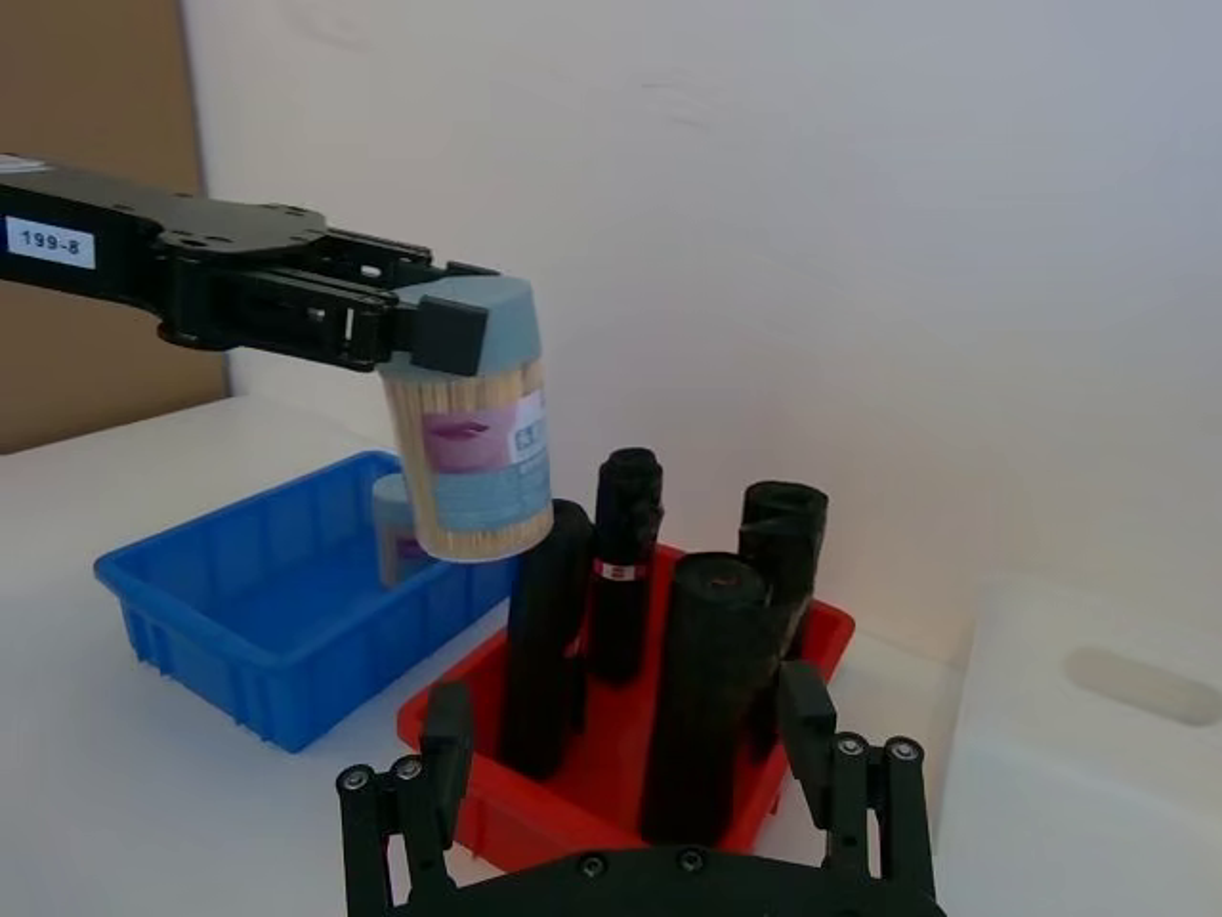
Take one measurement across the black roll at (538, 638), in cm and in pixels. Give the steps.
Real size ≈ 3.5 cm
Edge pixels: (509, 636), (577, 642)
Size in pixels = √((577 - 509)² + (642 - 636)²) = 68 px
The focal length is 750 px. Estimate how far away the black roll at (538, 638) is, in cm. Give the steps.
Depth = focal length × real size / size in pixels = 750 × 3.5 / 68 = 38.6 cm
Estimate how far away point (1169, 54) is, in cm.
39.0
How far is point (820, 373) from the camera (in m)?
0.541
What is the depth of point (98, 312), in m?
0.767
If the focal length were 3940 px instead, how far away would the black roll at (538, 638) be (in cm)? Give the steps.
Depth = focal length × real size / size in pixels = 3940 × 3.5 / 68 = 202.8 cm
